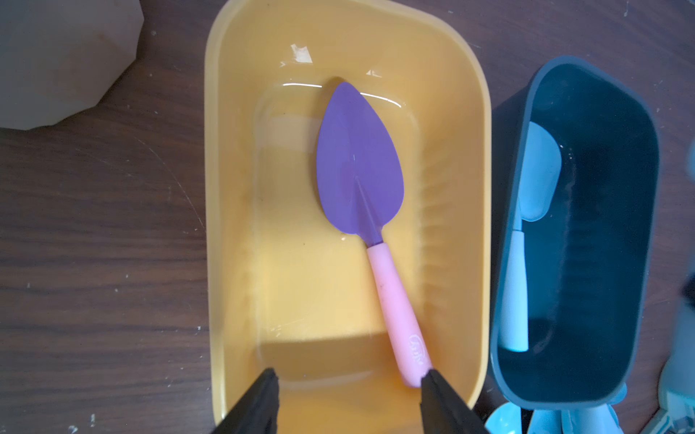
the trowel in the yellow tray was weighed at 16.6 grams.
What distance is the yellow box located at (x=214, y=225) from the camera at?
11.5 cm

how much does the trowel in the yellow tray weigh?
it weighs 16.6 grams.

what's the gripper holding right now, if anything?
nothing, it looks empty

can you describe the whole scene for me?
two plastic trays sit on a dark brown wood-grain surface, a yellow one holding a purple and pink trowel and a dark teal one holding a light blue utensil. more light blue items are partly visible at the lower right, and a pale grey object pokes in at the top left. the dark tips of a gripper show at the bottom edge.

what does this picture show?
a purple trowel with a pink handle lies in a yellow tray, next to a dark teal tray with a light blue utensil in it.

